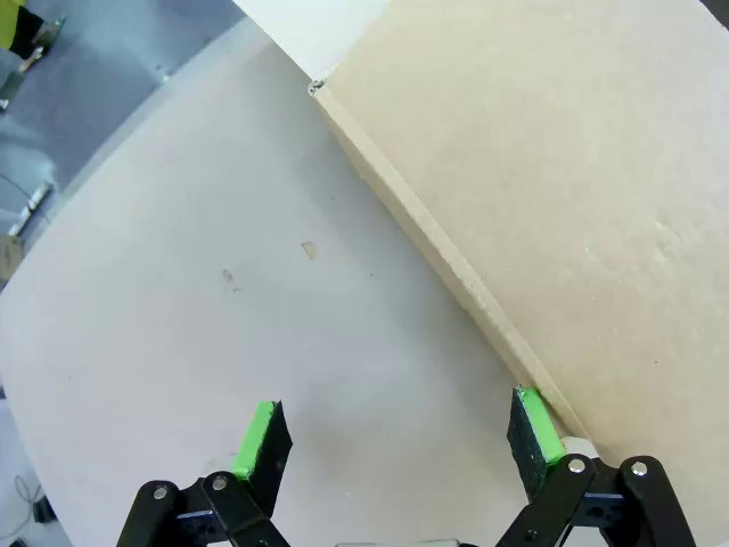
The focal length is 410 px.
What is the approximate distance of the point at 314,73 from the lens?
0.543ft

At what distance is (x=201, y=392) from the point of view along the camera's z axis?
260 mm

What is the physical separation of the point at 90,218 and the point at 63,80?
1.926 meters

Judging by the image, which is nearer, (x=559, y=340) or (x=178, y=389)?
(x=559, y=340)

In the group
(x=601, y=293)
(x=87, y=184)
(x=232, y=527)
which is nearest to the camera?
(x=232, y=527)

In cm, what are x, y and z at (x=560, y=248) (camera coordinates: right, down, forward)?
(5.9, -0.9, 11.6)

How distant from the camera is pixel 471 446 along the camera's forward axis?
0.732ft

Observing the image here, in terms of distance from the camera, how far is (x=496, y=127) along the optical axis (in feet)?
0.393

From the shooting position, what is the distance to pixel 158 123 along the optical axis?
29.9 cm

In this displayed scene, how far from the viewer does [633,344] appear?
0.106m

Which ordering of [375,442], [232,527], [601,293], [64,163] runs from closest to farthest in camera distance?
[232,527] → [601,293] → [375,442] → [64,163]

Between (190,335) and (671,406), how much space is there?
10.73 inches

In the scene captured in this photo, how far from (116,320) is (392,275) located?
0.216 meters

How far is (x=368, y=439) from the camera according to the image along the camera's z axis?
0.771ft

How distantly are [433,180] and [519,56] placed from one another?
0.168 feet

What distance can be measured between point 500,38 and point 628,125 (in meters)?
0.049

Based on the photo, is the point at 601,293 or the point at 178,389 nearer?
the point at 601,293

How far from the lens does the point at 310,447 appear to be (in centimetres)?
24.1

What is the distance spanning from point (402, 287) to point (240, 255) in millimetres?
109

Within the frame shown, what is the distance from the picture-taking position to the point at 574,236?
112 millimetres

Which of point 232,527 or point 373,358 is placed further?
point 373,358

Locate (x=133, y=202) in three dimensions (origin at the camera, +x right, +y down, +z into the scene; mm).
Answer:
(-185, -62, 292)

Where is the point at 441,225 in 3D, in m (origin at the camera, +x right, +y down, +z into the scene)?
(0.026, -0.018, 0.137)
